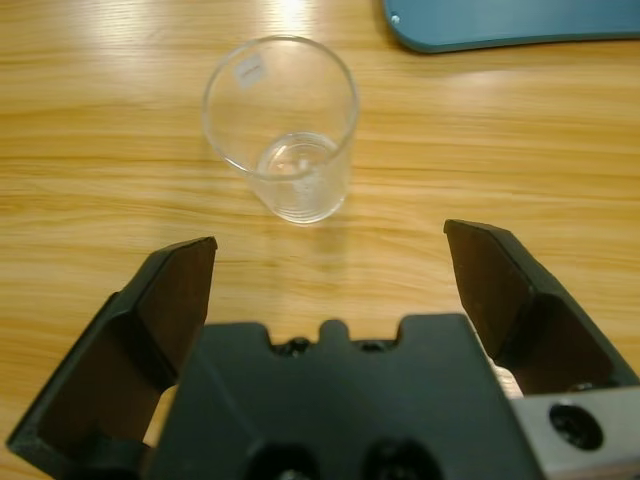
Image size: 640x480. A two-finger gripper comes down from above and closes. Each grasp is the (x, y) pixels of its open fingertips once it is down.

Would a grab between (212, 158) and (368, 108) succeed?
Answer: Yes

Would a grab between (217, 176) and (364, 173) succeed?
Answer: Yes

